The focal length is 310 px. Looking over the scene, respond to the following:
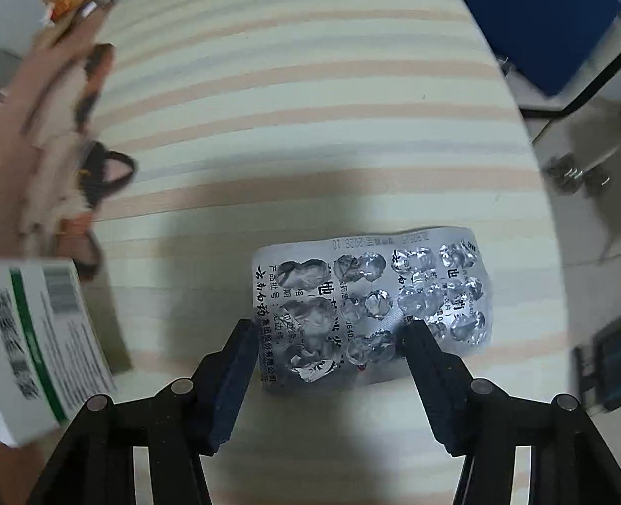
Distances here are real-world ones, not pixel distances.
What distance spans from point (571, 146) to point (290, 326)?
1387 mm

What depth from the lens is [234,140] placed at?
0.155m

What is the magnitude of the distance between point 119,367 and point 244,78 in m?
0.184

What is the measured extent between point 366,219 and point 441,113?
75mm

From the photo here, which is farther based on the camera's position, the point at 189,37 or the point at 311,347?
the point at 189,37

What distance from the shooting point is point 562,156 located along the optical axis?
2.585 ft

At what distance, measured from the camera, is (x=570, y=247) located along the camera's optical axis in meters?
0.813

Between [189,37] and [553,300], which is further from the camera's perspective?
[189,37]

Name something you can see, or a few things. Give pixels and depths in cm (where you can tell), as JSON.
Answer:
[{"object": "blue chair", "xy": [518, 2]}, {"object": "empty silver blister pack", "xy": [373, 307], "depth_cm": 11.8}, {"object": "striped tablecloth", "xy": [309, 106], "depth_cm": 15.3}]

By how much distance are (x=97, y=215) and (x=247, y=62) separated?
13.5 cm

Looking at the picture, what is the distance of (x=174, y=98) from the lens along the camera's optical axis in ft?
0.550

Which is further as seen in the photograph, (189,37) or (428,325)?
(189,37)

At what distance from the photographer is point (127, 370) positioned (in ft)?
0.462

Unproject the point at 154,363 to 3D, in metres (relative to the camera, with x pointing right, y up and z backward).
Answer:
(-0.082, -0.058, -0.140)

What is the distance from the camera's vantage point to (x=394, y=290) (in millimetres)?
119

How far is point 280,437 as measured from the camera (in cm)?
12.4

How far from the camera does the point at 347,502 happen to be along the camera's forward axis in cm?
11.5

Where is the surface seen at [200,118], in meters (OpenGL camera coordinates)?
(-0.066, 0.078, -0.161)
